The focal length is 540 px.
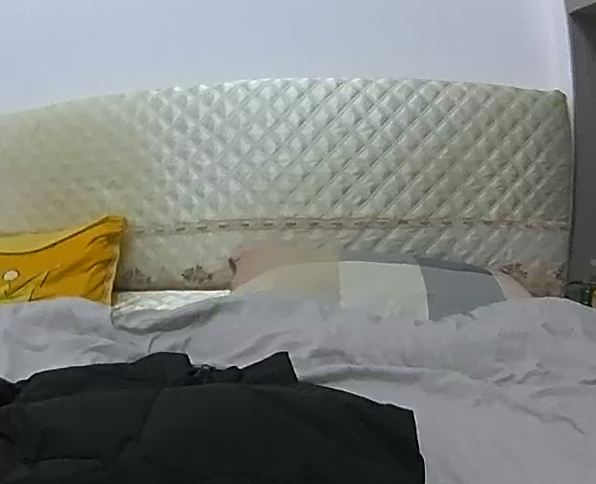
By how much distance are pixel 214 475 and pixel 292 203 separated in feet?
3.171

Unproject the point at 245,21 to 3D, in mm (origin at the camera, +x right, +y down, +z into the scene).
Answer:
(-110, -592, 1339)

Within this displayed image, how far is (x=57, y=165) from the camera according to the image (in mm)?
1329

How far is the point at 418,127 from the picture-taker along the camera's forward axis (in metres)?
1.281

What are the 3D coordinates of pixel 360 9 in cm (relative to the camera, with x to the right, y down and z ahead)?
(18.9, -62.1, 132.6)

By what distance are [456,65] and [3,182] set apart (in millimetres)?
1272

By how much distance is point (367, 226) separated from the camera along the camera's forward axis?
131.3 centimetres

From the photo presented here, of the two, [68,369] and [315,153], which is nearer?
[68,369]

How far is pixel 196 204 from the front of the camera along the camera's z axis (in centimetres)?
133.1

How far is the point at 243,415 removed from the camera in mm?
449

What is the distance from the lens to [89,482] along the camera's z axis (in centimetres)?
38.1

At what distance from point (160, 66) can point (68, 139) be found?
1.028 ft

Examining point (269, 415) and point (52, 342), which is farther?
point (52, 342)

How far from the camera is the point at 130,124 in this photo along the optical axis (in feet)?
4.324

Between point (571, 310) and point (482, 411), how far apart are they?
0.376m

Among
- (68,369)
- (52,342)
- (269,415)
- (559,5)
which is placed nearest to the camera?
(269,415)

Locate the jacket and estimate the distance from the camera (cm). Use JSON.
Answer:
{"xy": [185, 454], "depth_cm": 41.2}

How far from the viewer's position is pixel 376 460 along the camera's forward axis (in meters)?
0.423
